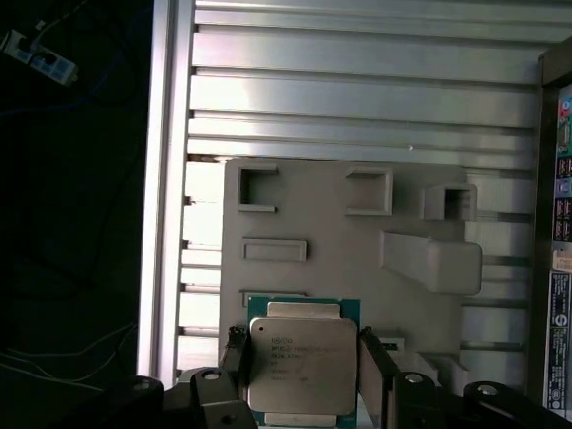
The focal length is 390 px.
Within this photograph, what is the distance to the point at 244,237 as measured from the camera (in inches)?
13.72

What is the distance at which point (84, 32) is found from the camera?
1196 millimetres

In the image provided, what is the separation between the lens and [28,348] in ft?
3.926

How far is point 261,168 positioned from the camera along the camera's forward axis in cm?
31.6

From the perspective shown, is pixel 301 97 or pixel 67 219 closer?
pixel 301 97

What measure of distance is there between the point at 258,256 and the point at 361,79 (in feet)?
0.605

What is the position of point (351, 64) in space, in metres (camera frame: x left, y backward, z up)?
(-0.060, -0.357, 0.136)

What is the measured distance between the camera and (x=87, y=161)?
118.8cm

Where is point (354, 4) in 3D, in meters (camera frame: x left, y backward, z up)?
(-0.063, -0.358, 0.192)

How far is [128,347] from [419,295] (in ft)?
3.566

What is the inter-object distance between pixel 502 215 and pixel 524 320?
0.098 meters

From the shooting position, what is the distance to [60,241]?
118.7cm

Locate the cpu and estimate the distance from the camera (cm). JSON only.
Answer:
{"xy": [301, 364], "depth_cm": 14.4}

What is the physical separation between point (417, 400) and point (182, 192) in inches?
11.70

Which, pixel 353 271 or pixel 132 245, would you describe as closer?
pixel 353 271

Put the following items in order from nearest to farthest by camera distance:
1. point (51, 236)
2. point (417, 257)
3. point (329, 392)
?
1. point (329, 392)
2. point (417, 257)
3. point (51, 236)

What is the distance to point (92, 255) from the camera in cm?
118.8

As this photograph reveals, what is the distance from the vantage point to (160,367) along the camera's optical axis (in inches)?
14.07
